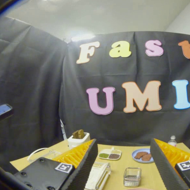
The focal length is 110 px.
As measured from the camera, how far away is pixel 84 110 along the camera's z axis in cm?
110.2

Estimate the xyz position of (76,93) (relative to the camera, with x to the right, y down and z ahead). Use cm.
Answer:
(-20.3, -1.5, 115.8)

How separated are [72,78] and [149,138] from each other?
108.8 centimetres

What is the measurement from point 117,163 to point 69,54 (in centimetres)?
139.9

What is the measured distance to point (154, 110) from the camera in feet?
2.664

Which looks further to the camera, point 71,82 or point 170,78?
point 71,82

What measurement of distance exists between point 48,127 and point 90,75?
0.796 metres

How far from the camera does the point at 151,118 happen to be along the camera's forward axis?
2.684ft

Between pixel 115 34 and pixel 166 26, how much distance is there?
1495mm

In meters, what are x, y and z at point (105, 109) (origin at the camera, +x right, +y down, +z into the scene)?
(0.092, 0.158, 1.010)

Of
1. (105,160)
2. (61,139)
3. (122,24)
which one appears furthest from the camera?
(122,24)

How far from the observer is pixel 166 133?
728mm

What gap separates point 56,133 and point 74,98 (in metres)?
0.511

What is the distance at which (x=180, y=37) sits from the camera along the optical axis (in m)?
0.736

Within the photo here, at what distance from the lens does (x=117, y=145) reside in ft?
3.064

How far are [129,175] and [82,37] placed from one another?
6.388ft

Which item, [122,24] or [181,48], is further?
[122,24]

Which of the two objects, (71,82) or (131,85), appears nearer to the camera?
(131,85)

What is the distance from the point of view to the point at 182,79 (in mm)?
718

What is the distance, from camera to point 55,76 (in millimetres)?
1199

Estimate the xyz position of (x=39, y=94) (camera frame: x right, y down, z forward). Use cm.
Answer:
(-59.0, -1.3, 100.9)

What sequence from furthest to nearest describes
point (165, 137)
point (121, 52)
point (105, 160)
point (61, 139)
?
point (61, 139)
point (121, 52)
point (165, 137)
point (105, 160)

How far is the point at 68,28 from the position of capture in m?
1.595
